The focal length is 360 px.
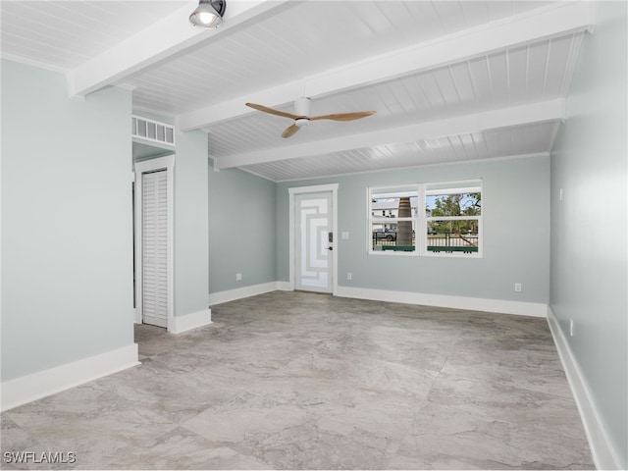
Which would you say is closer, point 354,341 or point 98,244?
point 98,244

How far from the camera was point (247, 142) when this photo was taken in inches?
200

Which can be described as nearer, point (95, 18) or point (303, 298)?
point (95, 18)

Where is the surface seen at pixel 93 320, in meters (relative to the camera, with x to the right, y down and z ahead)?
(-1.81, 0.70, 2.96)

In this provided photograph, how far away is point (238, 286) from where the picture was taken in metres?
6.41

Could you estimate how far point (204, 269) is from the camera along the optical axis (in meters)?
4.61

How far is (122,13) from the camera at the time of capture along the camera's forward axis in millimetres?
2156

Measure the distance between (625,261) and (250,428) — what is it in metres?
2.10

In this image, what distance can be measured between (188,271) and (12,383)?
2063 millimetres

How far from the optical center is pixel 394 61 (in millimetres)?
2658

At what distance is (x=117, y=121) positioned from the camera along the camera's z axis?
10.3 ft

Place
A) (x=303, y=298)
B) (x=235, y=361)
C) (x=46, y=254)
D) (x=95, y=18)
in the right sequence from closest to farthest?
(x=95, y=18) → (x=46, y=254) → (x=235, y=361) → (x=303, y=298)

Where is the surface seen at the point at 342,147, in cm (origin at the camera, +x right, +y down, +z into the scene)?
(38, -116, 475)

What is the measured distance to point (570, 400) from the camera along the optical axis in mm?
2510

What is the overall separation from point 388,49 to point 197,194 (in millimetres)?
2850

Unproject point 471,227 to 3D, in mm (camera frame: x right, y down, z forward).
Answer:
(2442, -129, 5586)

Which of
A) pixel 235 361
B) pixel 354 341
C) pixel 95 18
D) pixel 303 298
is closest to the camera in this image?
pixel 95 18

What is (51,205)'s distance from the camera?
270cm

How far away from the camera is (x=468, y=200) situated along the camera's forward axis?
18.4 feet

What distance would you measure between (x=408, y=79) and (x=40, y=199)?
10.1 feet

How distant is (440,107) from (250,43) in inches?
79.5

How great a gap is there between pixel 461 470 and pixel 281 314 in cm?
364

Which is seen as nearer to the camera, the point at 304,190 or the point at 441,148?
the point at 441,148
